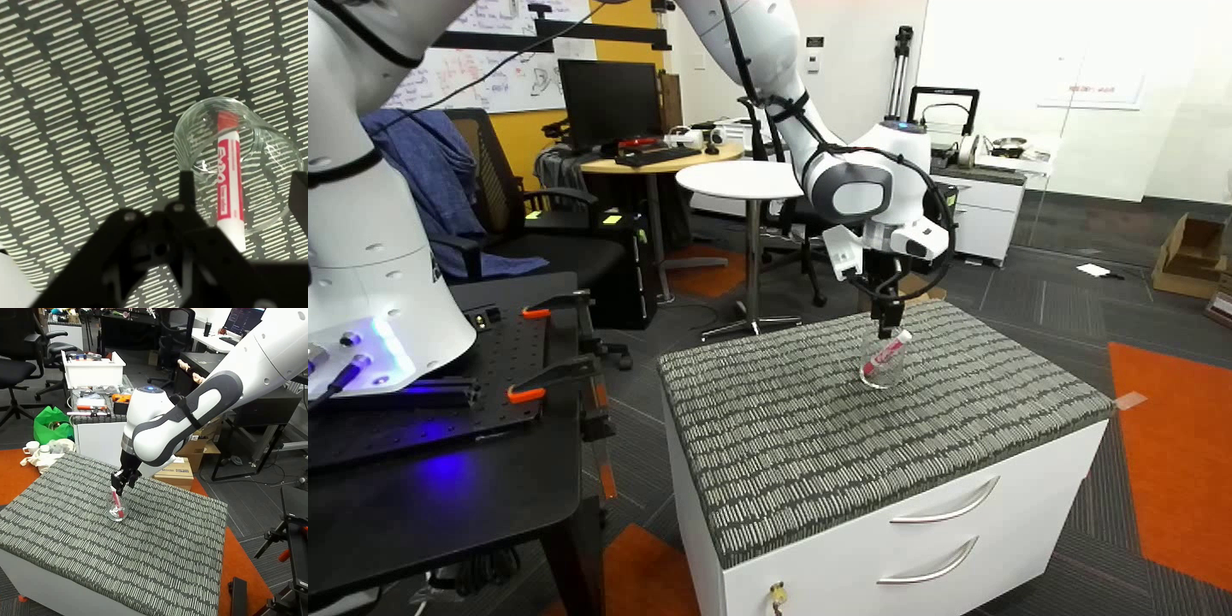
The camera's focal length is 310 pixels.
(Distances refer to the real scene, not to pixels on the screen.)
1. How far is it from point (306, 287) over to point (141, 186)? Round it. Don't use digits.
Twenty-two centimetres.
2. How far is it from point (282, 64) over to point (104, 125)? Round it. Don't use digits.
Sixteen centimetres.
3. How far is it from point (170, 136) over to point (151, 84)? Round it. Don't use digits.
Five centimetres.
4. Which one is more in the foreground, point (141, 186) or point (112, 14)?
Point (112, 14).
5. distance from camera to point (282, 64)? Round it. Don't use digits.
Twenty-six centimetres.
